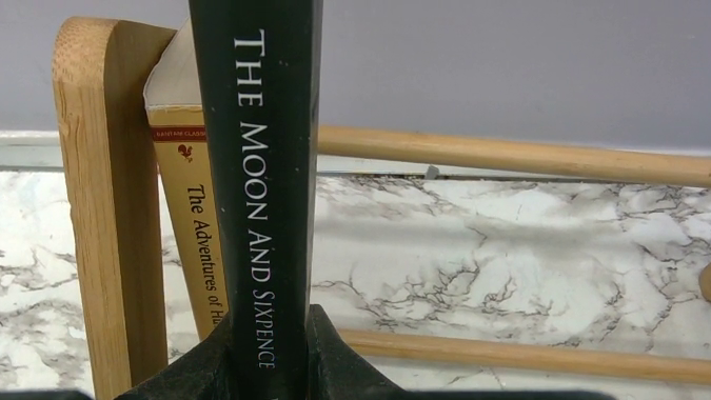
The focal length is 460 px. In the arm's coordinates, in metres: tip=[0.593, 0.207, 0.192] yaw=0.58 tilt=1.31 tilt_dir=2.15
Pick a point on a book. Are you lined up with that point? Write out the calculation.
Book: at (256, 36)
Spot straight below the gripper: (277, 311)
Gap right in the picture ~ 0.003 m
Gap up in the picture ~ 0.004 m
Picture right, in the arm's axes = (cos(yaw), sin(yaw)) = (cos(0.58), sin(0.58)) = (0.836, 0.548)
Picture up, in the arm's axes = (-sin(yaw), cos(yaw)) = (-0.548, 0.836)
Move = gap right * picture right + gap up * picture up = 0.003 * (0.836, 0.548) + 0.004 * (-0.548, 0.836) = (0.000, 0.005) m
Target = tip + move = (0.593, 0.207) + (0.000, 0.005) = (0.593, 0.212) m
Distance to move = sqrt(0.000**2 + 0.005**2) = 0.005 m
Lined up (within 0.02 m)? 0.005 < 0.02, so yes
